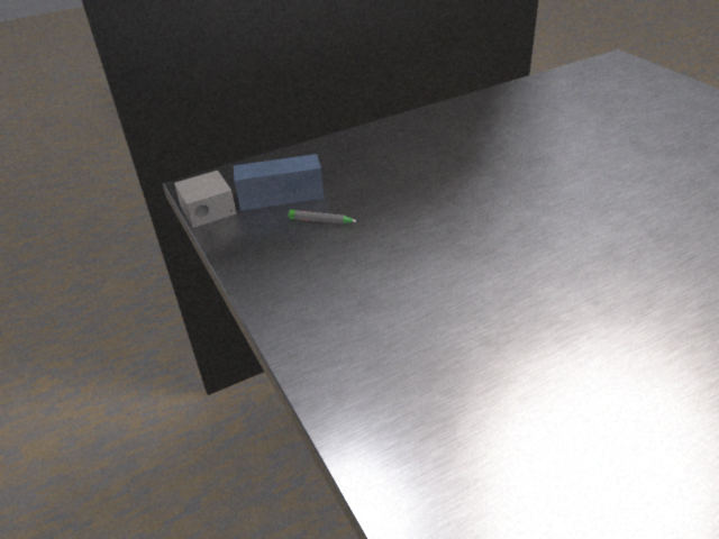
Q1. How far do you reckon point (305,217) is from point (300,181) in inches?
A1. 2.4

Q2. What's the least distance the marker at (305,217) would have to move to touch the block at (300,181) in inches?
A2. 1.3

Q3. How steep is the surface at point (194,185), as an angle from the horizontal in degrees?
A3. 0

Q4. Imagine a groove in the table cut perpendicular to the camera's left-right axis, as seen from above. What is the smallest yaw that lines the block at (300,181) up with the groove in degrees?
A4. 82

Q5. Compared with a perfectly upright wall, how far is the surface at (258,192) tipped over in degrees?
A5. 0

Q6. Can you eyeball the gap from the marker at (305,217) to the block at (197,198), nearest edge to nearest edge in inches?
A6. 3.3

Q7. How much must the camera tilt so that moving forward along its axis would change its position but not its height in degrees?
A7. 39

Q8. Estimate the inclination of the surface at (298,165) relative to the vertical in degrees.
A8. 89

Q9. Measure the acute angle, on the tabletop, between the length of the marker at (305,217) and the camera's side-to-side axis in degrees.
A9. 14

